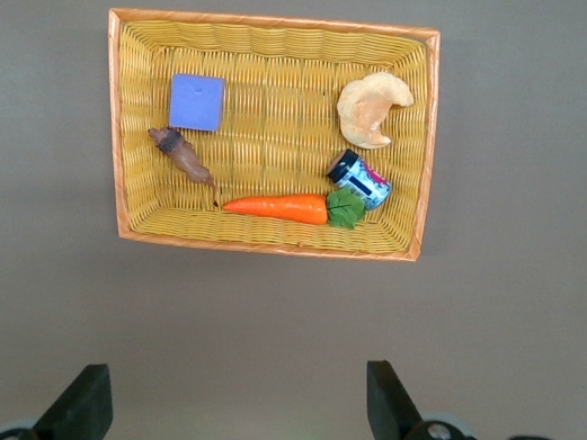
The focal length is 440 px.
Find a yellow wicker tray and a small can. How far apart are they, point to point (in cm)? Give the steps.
Yellow wicker tray: pixel (287, 68), depth ≈ 57.6 cm
Small can: pixel (348, 171), depth ≈ 55.9 cm
Difference in the image plane ≈ 15.9 cm
Depth difference = 57.6 - 55.9 = 1.7 cm
Total distance = √(difference in the image plane² + depth difference²) = √(15.9² + 1.7²) = 16.0 cm
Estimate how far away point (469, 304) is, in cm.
63.6
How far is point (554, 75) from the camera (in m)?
0.571
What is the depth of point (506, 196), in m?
0.604
